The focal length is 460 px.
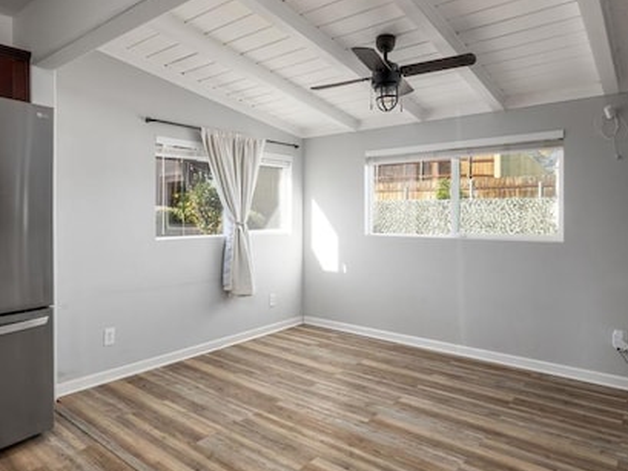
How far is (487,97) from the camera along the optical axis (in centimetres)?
383

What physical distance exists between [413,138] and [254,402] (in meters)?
2.93

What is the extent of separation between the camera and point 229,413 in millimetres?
3070

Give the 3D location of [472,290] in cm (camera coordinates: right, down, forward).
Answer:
(144, 50, 435)

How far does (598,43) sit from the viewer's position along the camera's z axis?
9.30 ft

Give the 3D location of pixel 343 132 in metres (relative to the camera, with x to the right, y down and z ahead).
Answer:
(0.31, -1.15, 5.10)

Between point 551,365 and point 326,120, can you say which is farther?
point 326,120

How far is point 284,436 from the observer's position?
280 centimetres

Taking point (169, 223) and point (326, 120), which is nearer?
point (169, 223)

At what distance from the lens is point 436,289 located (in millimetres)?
4542

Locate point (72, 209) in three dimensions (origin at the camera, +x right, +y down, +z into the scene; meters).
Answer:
(-1.81, -0.20, 3.29)

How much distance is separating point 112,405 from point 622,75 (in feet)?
14.3

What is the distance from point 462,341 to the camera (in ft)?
14.5

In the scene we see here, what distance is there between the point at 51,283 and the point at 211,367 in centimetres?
174

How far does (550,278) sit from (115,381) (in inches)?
144

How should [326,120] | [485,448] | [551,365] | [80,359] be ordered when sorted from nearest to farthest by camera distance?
1. [485,448]
2. [80,359]
3. [551,365]
4. [326,120]

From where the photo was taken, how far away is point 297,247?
17.8 ft

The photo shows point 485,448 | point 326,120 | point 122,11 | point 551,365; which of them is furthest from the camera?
point 326,120

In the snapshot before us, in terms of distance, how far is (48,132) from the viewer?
2.52 metres

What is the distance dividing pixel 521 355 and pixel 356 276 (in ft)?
5.69

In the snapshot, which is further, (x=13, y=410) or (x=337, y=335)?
(x=337, y=335)

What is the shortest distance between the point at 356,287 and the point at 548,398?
2118 mm

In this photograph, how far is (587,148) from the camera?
12.4ft
